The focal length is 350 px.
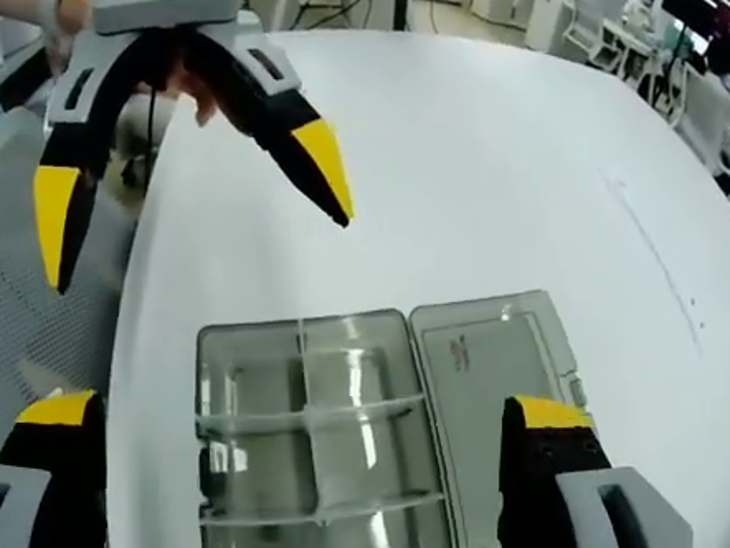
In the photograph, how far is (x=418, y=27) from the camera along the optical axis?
272.3 centimetres

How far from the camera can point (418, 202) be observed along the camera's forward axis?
0.32 meters

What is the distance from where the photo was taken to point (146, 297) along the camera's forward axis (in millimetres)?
228

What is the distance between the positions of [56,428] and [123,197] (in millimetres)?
1387

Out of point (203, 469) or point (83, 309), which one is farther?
point (83, 309)

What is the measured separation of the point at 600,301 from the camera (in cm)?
28.0

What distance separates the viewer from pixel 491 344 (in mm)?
216

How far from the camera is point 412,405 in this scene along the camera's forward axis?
0.18 m

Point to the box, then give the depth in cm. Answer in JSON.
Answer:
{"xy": [321, 461], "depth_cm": 18.8}

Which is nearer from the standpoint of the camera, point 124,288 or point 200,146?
point 124,288

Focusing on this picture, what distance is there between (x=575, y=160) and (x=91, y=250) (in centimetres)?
56.8

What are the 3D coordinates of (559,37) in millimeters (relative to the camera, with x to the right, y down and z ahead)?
(2071, -2232, 2490)

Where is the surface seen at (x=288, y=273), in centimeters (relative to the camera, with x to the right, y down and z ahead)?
(-5.7, 0.0, 25.8)

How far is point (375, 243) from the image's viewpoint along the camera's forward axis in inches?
11.19

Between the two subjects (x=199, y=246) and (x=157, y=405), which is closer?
(x=157, y=405)

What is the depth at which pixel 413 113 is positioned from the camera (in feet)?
1.34

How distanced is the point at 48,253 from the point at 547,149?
513 mm

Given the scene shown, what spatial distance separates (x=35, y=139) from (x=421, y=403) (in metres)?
0.32
